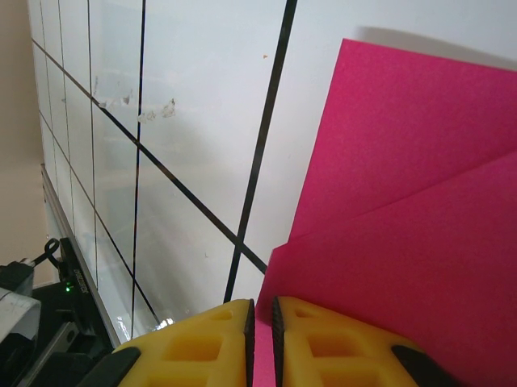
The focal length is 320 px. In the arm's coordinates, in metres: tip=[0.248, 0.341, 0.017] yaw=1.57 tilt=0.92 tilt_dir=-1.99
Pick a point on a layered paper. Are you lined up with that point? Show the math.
Layered paper: pixel (420, 202)
Spot straight below the gripper: (271, 311)
Error right in the picture ≈ 0.041 m
Error up in the picture ≈ 0.037 m
Picture right, in the arm's axes = (cos(yaw), sin(yaw)) = (cos(1.57), sin(1.57)) = (0.001, 1.000)
Picture up, in the arm's axes = (-sin(yaw), cos(yaw)) = (-1.000, 0.001)
Move = error right × picture right + error up × picture up = 0.041 × (0.001, 1.000) + 0.037 × (-1.000, 0.001) = (-0.037, 0.041) m
Goal = tip + move = (0.248, 0.341) + (-0.037, 0.041) = (0.211, 0.382) m
Distance to move = √((-0.037)² + 0.041²) = 0.055 m
Lined up (within 0.02 m)? 0.055 ≥ 0.02, so no
